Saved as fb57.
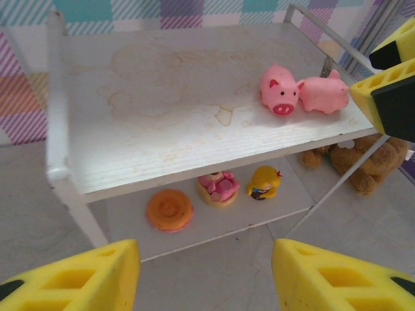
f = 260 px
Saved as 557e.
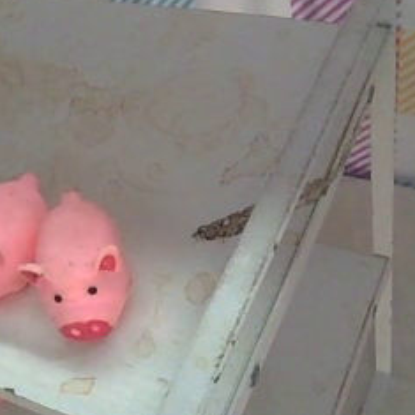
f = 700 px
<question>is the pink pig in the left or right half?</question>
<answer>Left</answer>
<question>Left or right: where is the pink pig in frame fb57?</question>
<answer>Right</answer>
